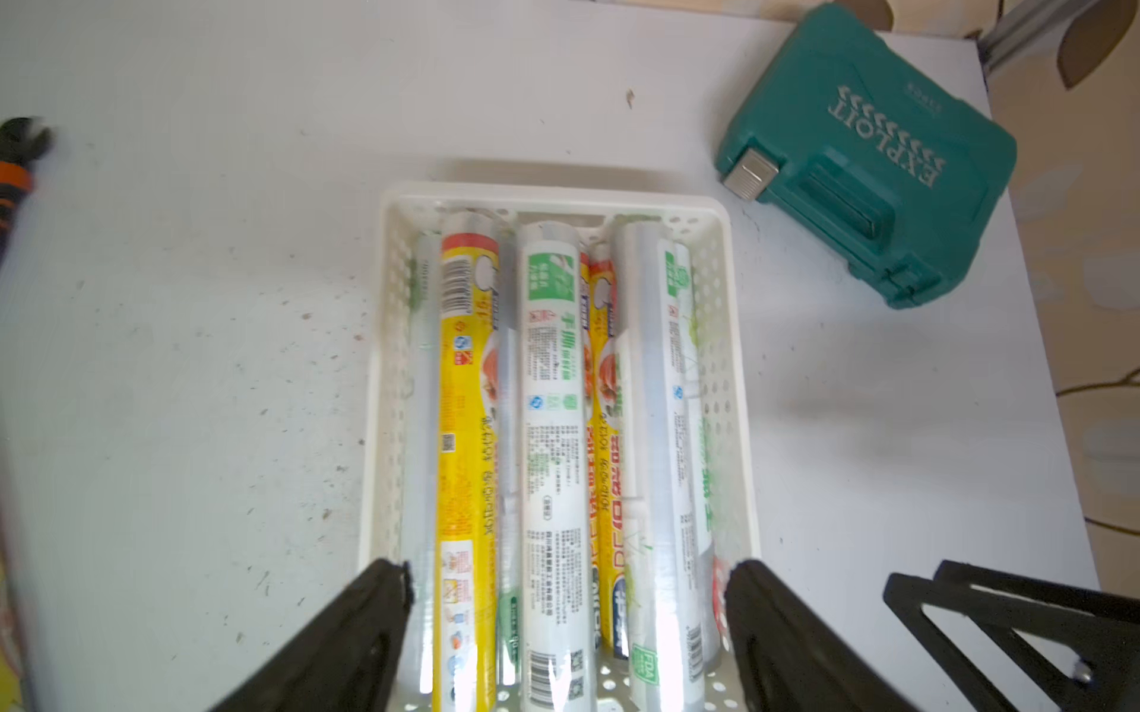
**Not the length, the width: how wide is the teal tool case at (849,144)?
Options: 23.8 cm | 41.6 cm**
23.8 cm

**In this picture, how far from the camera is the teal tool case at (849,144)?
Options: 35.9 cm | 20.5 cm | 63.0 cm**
35.9 cm

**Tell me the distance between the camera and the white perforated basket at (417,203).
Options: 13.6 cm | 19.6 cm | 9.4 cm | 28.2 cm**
28.2 cm

